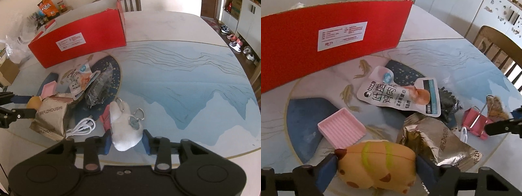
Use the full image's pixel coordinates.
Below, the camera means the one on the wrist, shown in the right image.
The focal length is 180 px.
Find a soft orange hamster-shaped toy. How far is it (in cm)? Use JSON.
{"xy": [378, 171], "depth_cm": 13.5}
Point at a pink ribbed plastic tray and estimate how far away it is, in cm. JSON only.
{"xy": [341, 127], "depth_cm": 20.5}
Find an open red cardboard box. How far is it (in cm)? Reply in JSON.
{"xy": [320, 42], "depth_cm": 22.1}
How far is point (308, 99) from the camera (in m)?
0.23
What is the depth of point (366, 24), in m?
0.25
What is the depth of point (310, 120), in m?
0.21
